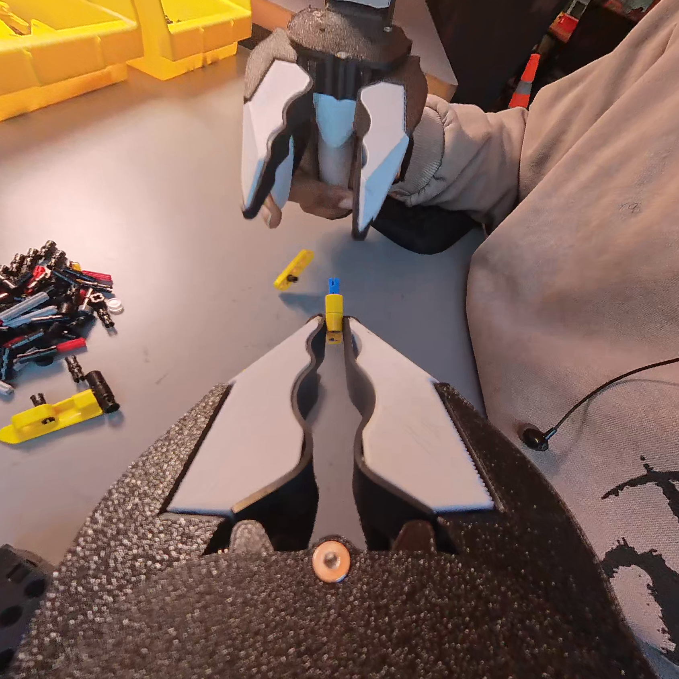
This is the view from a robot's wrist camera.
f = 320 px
- Straight-line distance, point <437, 215> to the desk at <172, 187>? In cm, please.
- It's about 26.4 cm.
- Need depth of the earbud at <533, 436> from the camera. In cm, please.
- 19.1 cm.
- Which of the two, the blue pin at <333, 284> or point <140, 73>, is further from the camera?
- Point <140, 73> is farther.
- what is distance between the earbud at <533, 436> and the blue pin at <333, 284>
In cm, please.
- My estimate is 15.1 cm.
- I want to know how far the desk at <172, 187> is from the camera. In cm, please.
- I'd say 29.3 cm.
- If you measured from the camera, would point <285, 373> or point <212, 194> be closer?
- point <285, 373>
- Estimate the distance that separates point <285, 373> and point <169, 202>. In cm, please.
- Somewhere around 25.2 cm.
- Give me the range from the camera to point <110, 421>. In cm, please.
- I'd say 16.6 cm.
